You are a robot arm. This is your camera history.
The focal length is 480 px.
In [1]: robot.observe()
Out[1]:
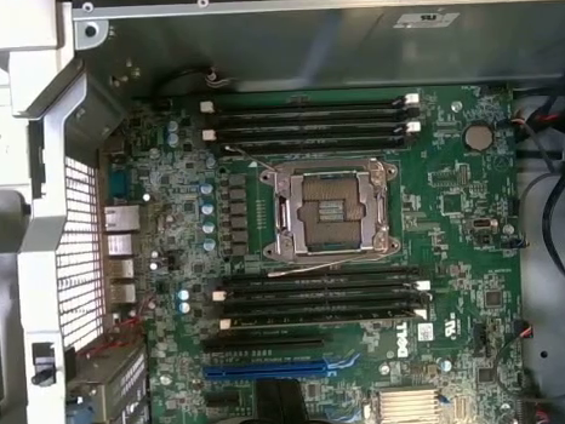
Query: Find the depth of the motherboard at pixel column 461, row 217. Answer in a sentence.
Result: It's roughly 370mm from the lens.
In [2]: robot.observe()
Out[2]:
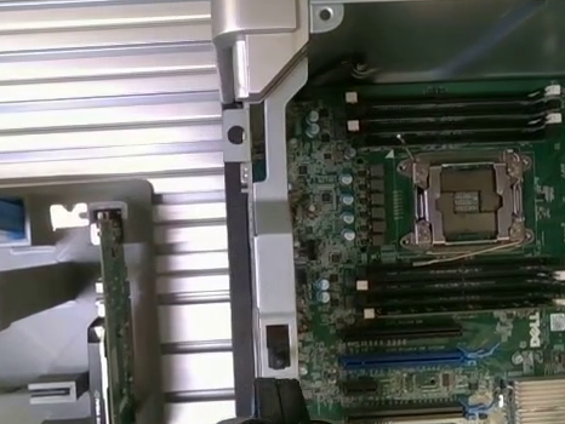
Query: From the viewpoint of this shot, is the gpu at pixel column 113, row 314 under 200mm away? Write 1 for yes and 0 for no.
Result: 0
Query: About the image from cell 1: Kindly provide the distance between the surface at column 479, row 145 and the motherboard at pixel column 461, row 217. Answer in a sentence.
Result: It's about 54mm.
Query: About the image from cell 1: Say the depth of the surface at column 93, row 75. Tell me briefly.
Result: Roughly 230mm from the viewpoint.
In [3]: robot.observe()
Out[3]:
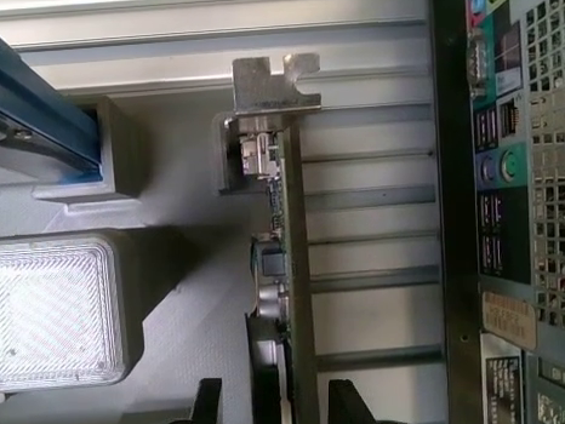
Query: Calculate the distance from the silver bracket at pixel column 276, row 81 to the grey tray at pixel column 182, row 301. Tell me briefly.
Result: ~140mm
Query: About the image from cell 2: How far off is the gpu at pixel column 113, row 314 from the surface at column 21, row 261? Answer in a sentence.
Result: It's about 112mm.
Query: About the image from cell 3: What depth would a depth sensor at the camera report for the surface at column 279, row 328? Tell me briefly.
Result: Approximately 156mm.
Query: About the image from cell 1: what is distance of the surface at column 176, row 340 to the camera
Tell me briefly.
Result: Close to 346mm.
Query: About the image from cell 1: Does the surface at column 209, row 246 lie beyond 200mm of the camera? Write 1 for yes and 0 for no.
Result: 1
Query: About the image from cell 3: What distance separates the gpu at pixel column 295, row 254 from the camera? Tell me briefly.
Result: Looks like 151mm.
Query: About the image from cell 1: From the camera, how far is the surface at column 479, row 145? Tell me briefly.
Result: 370mm from the camera.
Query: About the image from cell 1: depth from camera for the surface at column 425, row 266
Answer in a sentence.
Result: The depth is 366mm.
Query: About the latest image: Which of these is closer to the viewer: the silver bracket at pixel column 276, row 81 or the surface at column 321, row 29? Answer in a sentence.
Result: It's the silver bracket at pixel column 276, row 81.
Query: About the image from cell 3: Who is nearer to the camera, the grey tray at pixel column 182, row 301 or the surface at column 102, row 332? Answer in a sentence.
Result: I'd say the surface at column 102, row 332.
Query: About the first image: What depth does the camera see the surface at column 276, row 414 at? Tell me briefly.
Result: About 124mm.
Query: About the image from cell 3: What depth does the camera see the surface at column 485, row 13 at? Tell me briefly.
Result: Depth: 203mm.
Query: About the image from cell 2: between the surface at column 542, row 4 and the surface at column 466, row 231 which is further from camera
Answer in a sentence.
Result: The surface at column 466, row 231 is farther.
